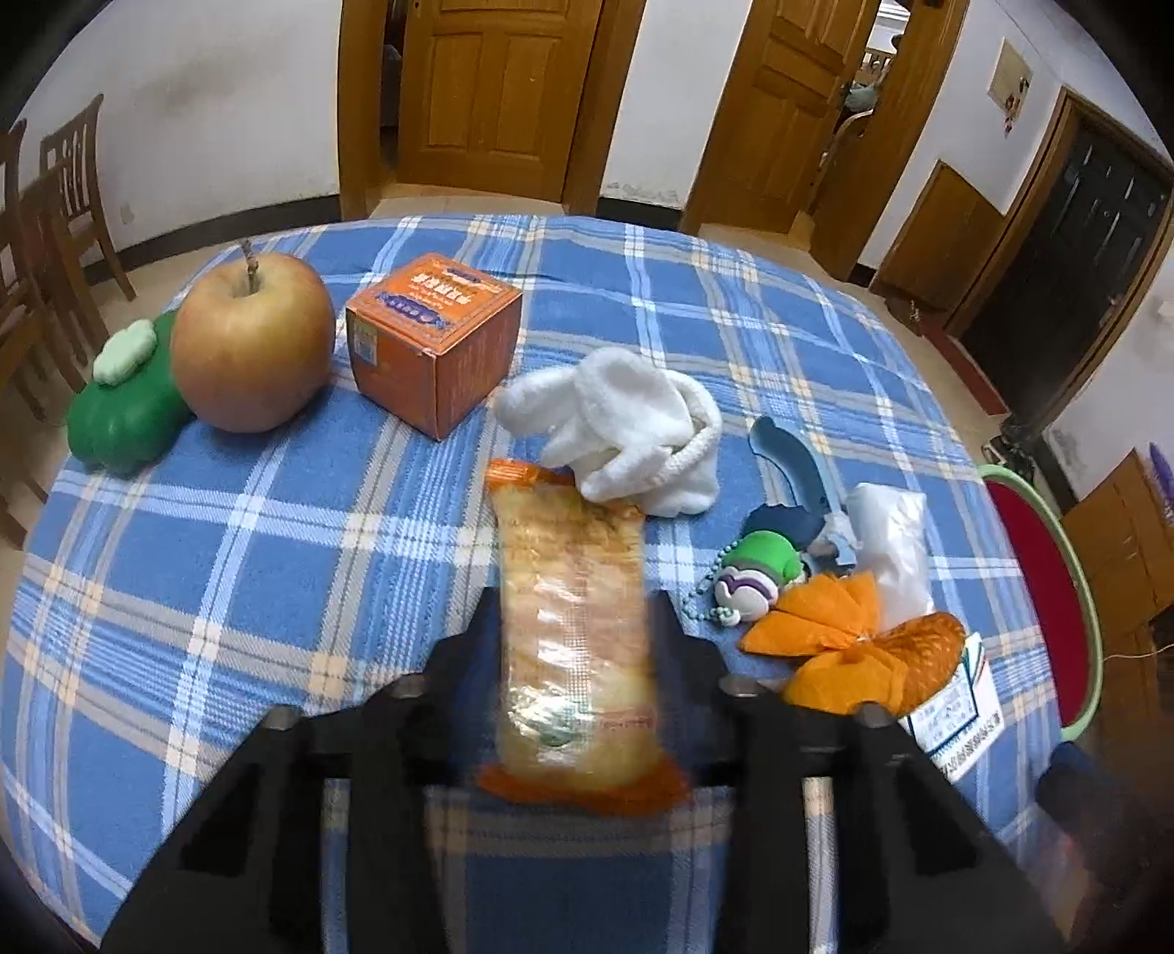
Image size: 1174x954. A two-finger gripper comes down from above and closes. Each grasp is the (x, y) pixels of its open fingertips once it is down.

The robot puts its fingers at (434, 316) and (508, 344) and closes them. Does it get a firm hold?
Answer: No

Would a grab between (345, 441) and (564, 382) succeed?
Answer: No

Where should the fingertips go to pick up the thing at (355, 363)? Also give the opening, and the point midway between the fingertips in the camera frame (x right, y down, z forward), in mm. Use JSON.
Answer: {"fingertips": [[333, 384], [531, 334]], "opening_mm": 82, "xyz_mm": [-56, -50, 161]}

